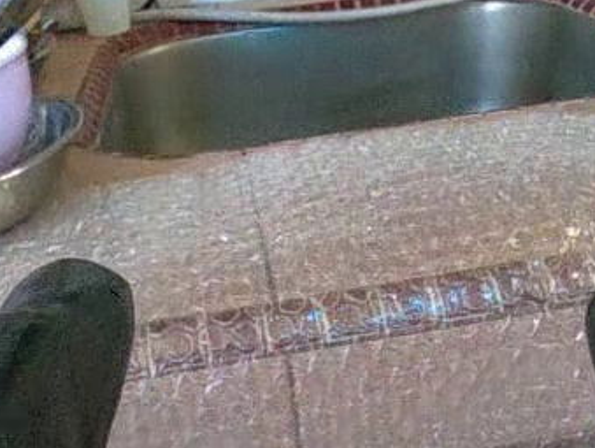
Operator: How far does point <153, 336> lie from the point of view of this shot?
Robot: Somewhere near 23.3 cm.
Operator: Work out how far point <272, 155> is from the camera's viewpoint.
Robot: Depth: 35.0 cm.
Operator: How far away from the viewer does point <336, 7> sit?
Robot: The camera is 66.8 cm from point <336, 7>.
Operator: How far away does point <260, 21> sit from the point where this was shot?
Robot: Approximately 65.4 cm.
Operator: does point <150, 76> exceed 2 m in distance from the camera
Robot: No
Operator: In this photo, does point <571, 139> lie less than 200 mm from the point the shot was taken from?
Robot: No
